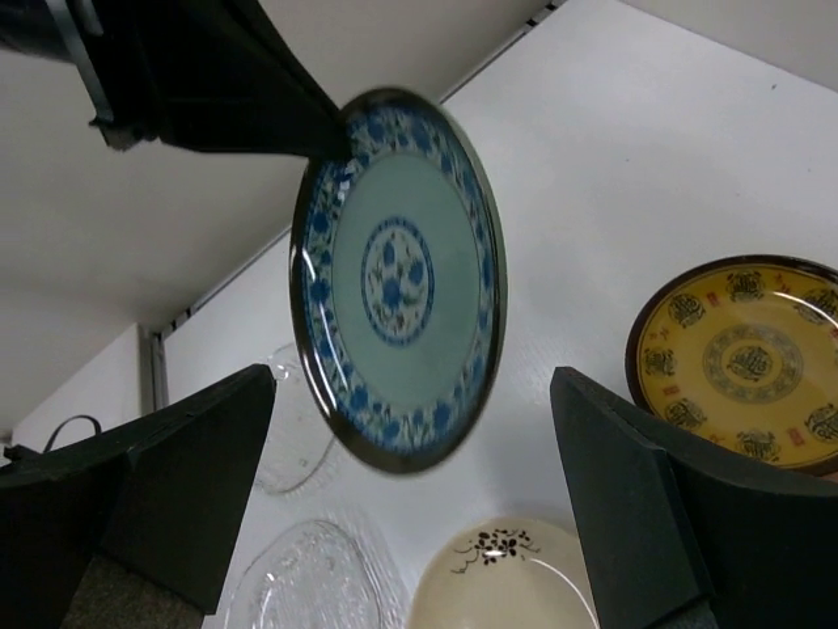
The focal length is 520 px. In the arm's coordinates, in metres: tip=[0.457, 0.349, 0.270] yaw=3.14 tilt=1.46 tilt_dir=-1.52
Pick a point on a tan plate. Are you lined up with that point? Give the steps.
Tan plate: at (511, 573)
Where the gripper would land, going straight down: (461, 416)
Gap right in the image ≈ -0.063 m (as if seen from straight overhead; perspective puts the point's pixel right of the landing spot)
Gap up in the image ≈ -0.025 m
Image right, in the arm's axes = (cos(yaw), sin(yaw)) = (cos(3.14), sin(3.14)) = (-1.000, 0.002)
Image up, in the arm's axes = (-sin(yaw), cos(yaw)) = (-0.002, -1.000)
Move = gap right × image right + gap up × image up = -0.063 × (-1.000, 0.002) + (-0.025) × (-0.002, -1.000) = (0.063, 0.025) m
Goal = tip + move = (0.457, 0.349) + (0.063, 0.025) = (0.520, 0.374) m
Length of the move = √(0.063² + 0.025²) = 0.068 m
Lined up (within 0.02 m)? 0.068 ≥ 0.02, so no
